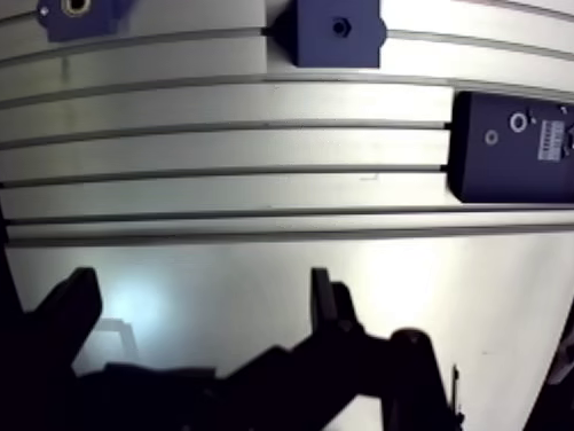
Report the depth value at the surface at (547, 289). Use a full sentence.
The z-distance from the camera to the surface at (547, 289) is 54 centimeters.
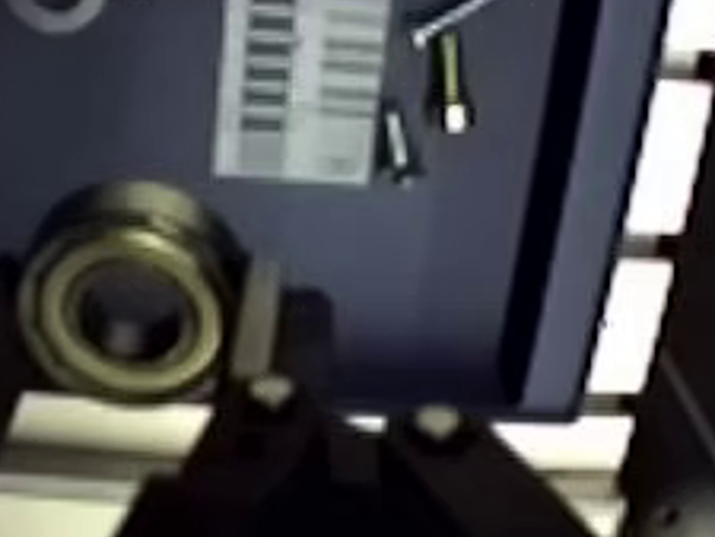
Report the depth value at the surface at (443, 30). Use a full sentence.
The z-distance from the camera to the surface at (443, 30) is 27 centimeters.
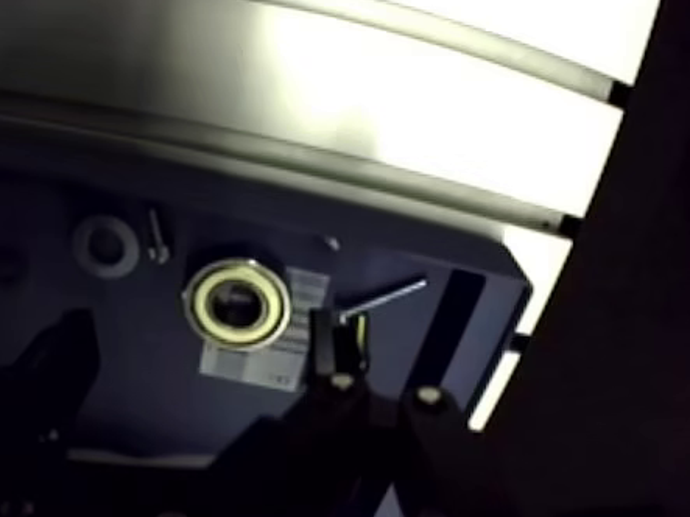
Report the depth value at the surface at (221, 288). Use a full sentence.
The z-distance from the camera to the surface at (221, 288) is 19 centimeters.
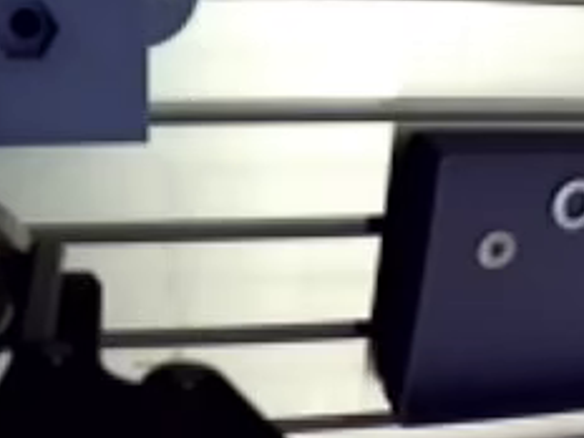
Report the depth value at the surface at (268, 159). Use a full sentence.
The z-distance from the camera to the surface at (268, 159) is 38 centimeters.
